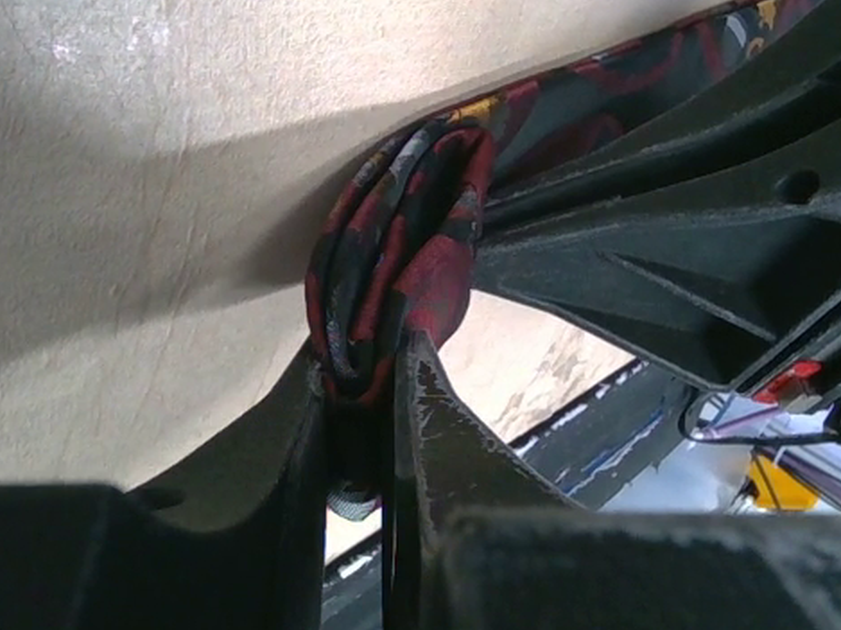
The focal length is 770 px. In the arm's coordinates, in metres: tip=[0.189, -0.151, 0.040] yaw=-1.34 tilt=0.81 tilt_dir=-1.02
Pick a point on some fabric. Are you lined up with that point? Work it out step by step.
Fabric: pixel (391, 259)
Where the gripper would land, going straight down: (267, 266)
Error right in the picture ≈ 0.009 m
Error up in the picture ≈ 0.013 m
Picture right, in the arm's axes = (cos(yaw), sin(yaw)) = (cos(-1.34), sin(-1.34)) = (0.229, -0.973)
Picture up, in the arm's axes = (-sin(yaw), cos(yaw)) = (0.973, 0.229)
Move = error right × picture right + error up × picture up = 0.009 × (0.229, -0.973) + 0.013 × (0.973, 0.229) = (0.015, -0.006) m
Goal = tip + move = (0.189, -0.151) + (0.015, -0.006) = (0.204, -0.157) m
Length of the move = √(0.015² + (-0.006)²) = 0.016 m
Lined up (within 0.02 m)? 0.016 < 0.02, so yes
